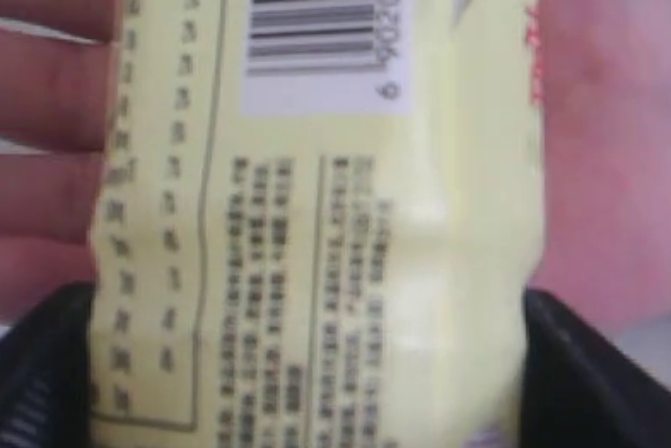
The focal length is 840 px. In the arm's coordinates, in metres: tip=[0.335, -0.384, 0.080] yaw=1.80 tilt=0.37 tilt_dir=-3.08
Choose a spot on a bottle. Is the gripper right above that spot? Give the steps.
Bottle: pixel (326, 182)
Spot straight below the gripper: (317, 348)
Error right in the image ≈ -0.002 m
Error up in the image ≈ 0.026 m
Image right, in the arm's axes = (cos(yaw), sin(yaw)) = (cos(1.80), sin(1.80)) = (-0.227, 0.974)
Image up, in the arm's axes = (-sin(yaw), cos(yaw)) = (-0.974, -0.227)
Move = error right · image right + error up · image up = -0.002 · (-0.227, 0.974) + 0.026 · (-0.974, -0.227) = (-0.025, -0.008) m
Goal = tip + move = (0.335, -0.384) + (-0.025, -0.008) = (0.310, -0.392) m
Distance to move = √((-0.025)² + (-0.008)²) = 0.026 m
Lined up (within 0.02 m)? 0.026 ≥ 0.02, so no
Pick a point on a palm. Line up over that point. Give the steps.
Palm: pixel (651, 146)
Spot straight below the gripper: (317, 348)
Error right in the image ≈ 0.057 m
Error up in the image ≈ 0.029 m
Image right, in the arm's axes = (cos(yaw), sin(yaw)) = (cos(1.80), sin(1.80)) = (-0.227, 0.974)
Image up, in the arm's axes = (-sin(yaw), cos(yaw)) = (-0.974, -0.227)
Move = error right · image right + error up · image up = 0.057 · (-0.227, 0.974) + 0.029 · (-0.974, -0.227) = (-0.041, 0.049) m
Goal = tip + move = (0.335, -0.384) + (-0.041, 0.049) = (0.294, -0.335) m
Distance to move = √((-0.041)² + 0.049²) = 0.064 m
Lined up before moving (within 0.02 m)? 0.064 ≥ 0.02, so no
